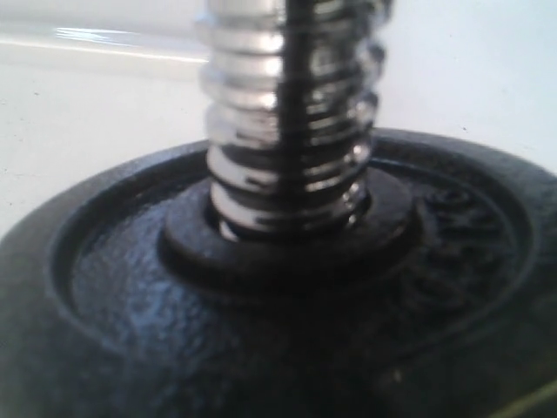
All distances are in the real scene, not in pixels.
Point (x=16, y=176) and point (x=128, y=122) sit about 0.075 metres from each other.
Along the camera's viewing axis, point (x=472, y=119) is 0.284 metres out.
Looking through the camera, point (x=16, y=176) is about 0.268 metres away.
